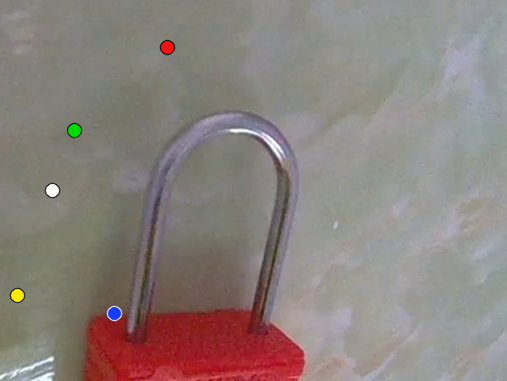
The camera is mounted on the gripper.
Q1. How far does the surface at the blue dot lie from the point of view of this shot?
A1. 0.111 metres

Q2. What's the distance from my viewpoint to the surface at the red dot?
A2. 0.103 metres

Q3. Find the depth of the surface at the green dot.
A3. 0.098 metres

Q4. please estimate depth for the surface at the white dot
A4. 0.098 metres

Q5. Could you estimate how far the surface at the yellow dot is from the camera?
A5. 0.099 metres

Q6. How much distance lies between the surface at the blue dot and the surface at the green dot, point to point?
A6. 0.037 metres

